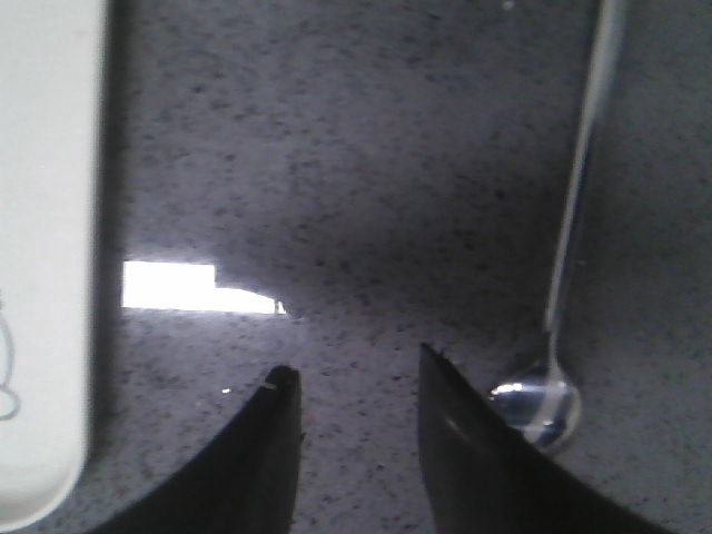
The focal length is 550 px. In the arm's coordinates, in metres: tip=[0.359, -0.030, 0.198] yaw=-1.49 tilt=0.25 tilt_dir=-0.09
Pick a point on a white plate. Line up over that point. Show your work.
White plate: at (50, 38)
Spot straight below the gripper: (354, 317)
Offset right in the picture: about -0.095 m
Offset up in the picture: about 0.097 m
Picture right, in the arm's axes = (cos(yaw), sin(yaw)) = (cos(-1.49), sin(-1.49)) = (0.081, -0.997)
Picture up, in the arm's axes = (-sin(yaw), cos(yaw)) = (0.997, 0.081)
Move = offset right * picture right + offset up * picture up = -0.095 * (0.081, -0.997) + 0.097 * (0.997, 0.081) = (0.089, 0.103) m
Target = tip + move = (0.359, -0.030) + (0.089, 0.103) = (0.448, 0.073) m
Distance to move = sqrt(0.089^2 + 0.103^2) = 0.136 m
Lined up already (within 0.02 m)? 0.136 >= 0.02, so no
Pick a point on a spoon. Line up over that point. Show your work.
Spoon: at (537, 401)
Spot straight below the gripper: (354, 317)
Offset right in the picture: about 0.069 m
Offset up in the picture: about -0.034 m
Picture right, in the arm's axes = (cos(yaw), sin(yaw)) = (cos(-1.49), sin(-1.49)) = (0.081, -0.997)
Picture up, in the arm's axes = (-sin(yaw), cos(yaw)) = (0.997, 0.081)
Move = offset right * picture right + offset up * picture up = 0.069 * (0.081, -0.997) + (-0.034) * (0.997, 0.081) = (-0.028, -0.072) m
Target = tip + move = (0.359, -0.030) + (-0.028, -0.072) = (0.331, -0.102) m
Distance to move = sqrt((-0.028)^2 + (-0.072)^2) = 0.077 m
Lined up already (within 0.02 m)? 0.077 >= 0.02, so no
